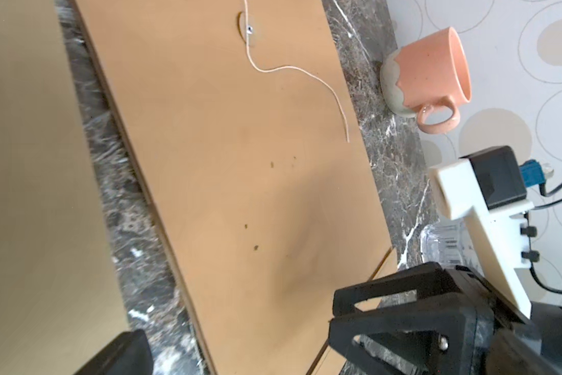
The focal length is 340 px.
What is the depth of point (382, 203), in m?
0.394
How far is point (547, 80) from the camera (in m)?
0.497
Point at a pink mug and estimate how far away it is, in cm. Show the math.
Position in the image: (425, 81)
Opposite edges: (411, 43), (449, 131)
Span in pixels = √((449 - 411)² + (131 - 43)²) = 96 px
True span ≈ 11.4 cm
Depth = focal length · true span / span in pixels = 340 · 11.4 / 96 = 40.4 cm
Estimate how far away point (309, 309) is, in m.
0.256
